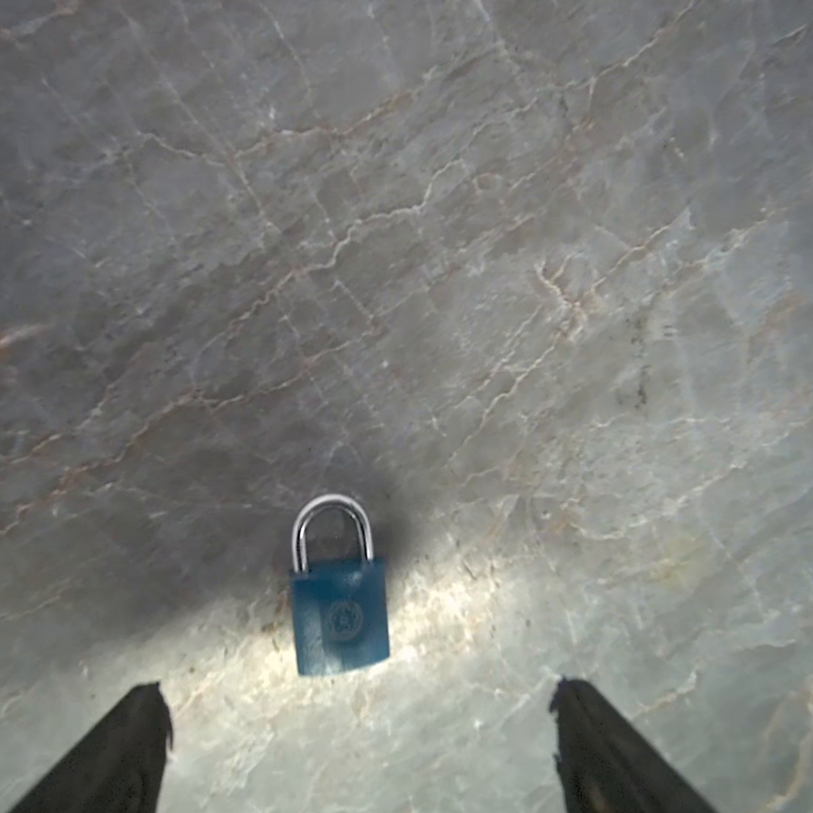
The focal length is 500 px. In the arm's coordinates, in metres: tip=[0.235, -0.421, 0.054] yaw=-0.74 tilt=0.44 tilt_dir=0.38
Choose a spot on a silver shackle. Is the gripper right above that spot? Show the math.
Silver shackle: at (330, 502)
Spot straight below the gripper: (322, 644)
Gap right in the picture ≈ 0.002 m
Gap up in the picture ≈ 0.032 m
Picture right, in the arm's axes = (cos(yaw), sin(yaw)) = (cos(-0.74), sin(-0.74)) = (0.738, -0.674)
Picture up, in the arm's axes = (-sin(yaw), cos(yaw)) = (0.674, 0.738)
Move = gap right · picture right + gap up · picture up = 0.002 · (0.738, -0.674) + 0.032 · (0.674, 0.738) = (0.023, 0.022) m
New position = tip + move = (0.235, -0.421) + (0.023, 0.022) = (0.258, -0.399) m
Length of the move = √(0.023² + 0.022²) = 0.032 m
Lined up (within 0.02 m)? 0.032 ≥ 0.02, so no
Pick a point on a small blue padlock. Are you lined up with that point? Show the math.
Small blue padlock: at (340, 591)
Spot straight below the gripper: (322, 644)
Gap right in the picture ≈ 0.004 m
Gap up in the picture ≈ 0.012 m
Picture right, in the arm's axes = (cos(yaw), sin(yaw)) = (cos(-0.74), sin(-0.74)) = (0.738, -0.674)
Picture up, in the arm's axes = (-sin(yaw), cos(yaw)) = (0.674, 0.738)
Move = gap right · picture right + gap up · picture up = 0.004 · (0.738, -0.674) + 0.012 · (0.674, 0.738) = (0.011, 0.006) m
New position = tip + move = (0.235, -0.421) + (0.011, 0.006) = (0.246, -0.415) m
Length of the move = √(0.011² + 0.006²) = 0.013 m
Lined up (within 0.02 m)? 0.013 < 0.02, so yes
